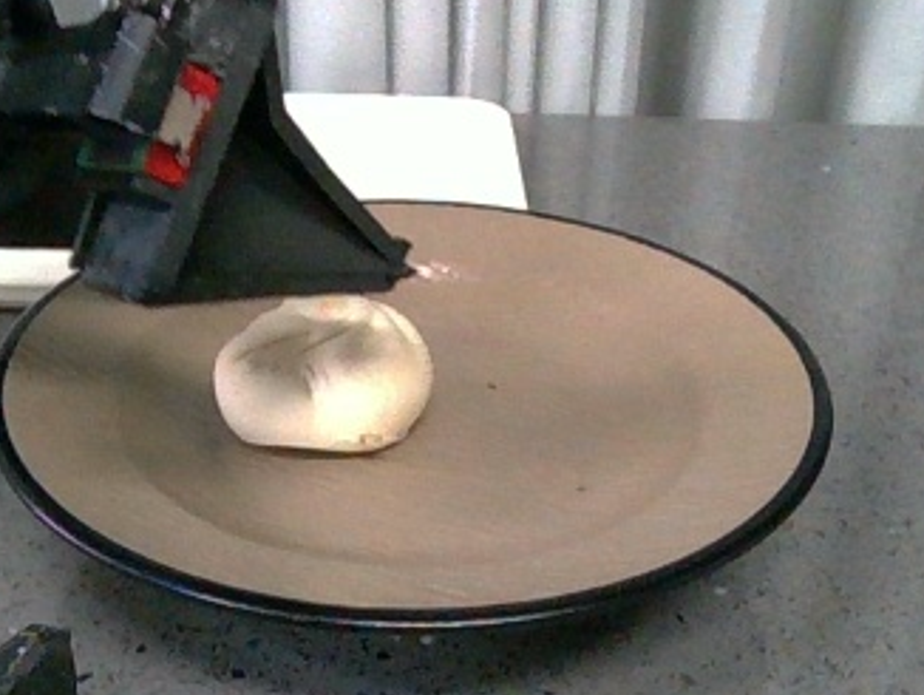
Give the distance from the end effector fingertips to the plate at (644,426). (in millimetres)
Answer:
~226 mm
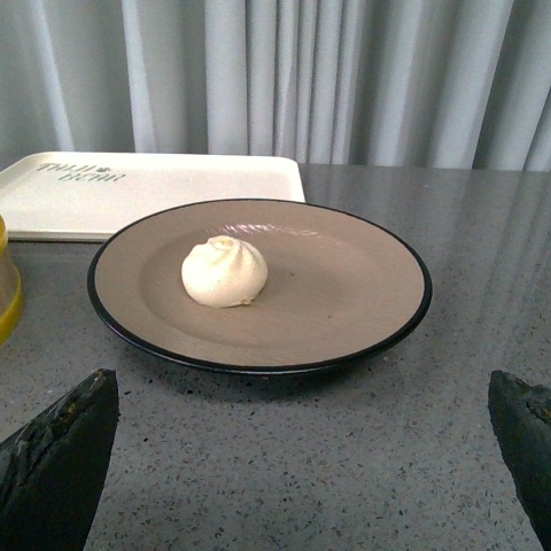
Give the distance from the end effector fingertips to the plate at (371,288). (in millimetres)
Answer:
~226 mm
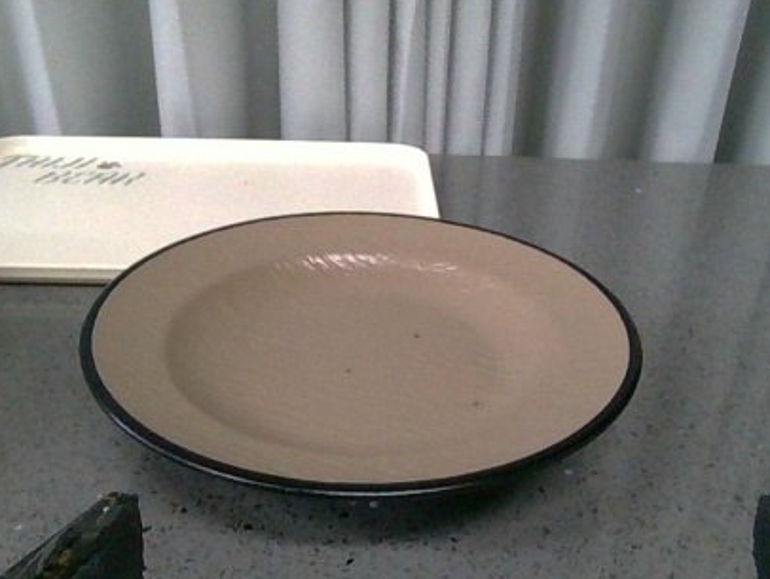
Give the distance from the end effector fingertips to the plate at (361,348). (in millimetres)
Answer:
~242 mm
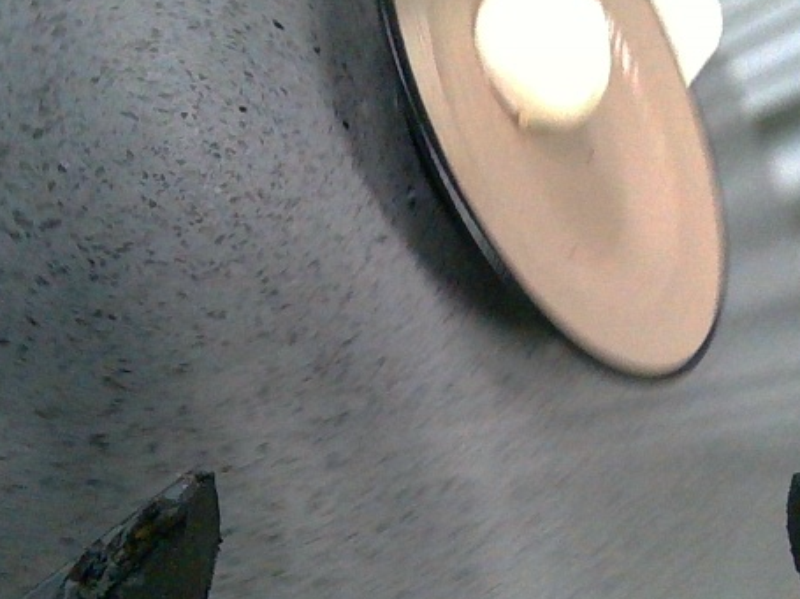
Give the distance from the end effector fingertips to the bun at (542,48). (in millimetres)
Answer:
~196 mm
